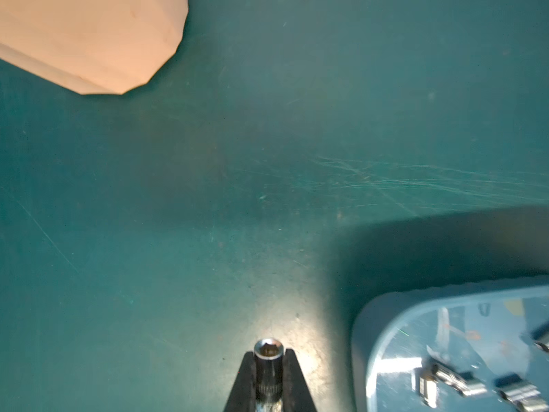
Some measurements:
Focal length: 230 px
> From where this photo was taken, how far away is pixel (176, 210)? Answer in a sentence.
I'd estimate 20.4 centimeters.
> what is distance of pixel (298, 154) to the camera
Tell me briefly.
20.7 centimeters or so.
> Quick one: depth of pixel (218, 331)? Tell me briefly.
Approximately 20.1 centimeters.
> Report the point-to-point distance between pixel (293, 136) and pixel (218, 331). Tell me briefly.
Looks like 17.6 centimeters.
